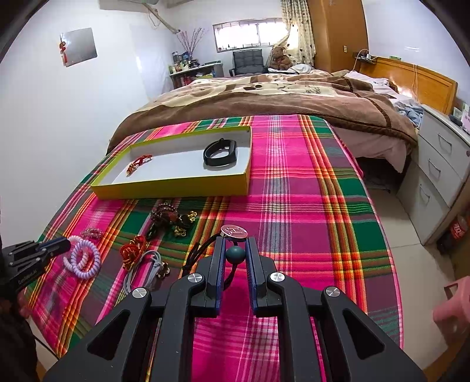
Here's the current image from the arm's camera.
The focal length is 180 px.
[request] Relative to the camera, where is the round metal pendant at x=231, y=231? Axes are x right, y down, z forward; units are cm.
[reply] (-0.2, 2.4, 12.9)
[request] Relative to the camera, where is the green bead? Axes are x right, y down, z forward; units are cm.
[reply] (0.1, 3.6, 10.8)
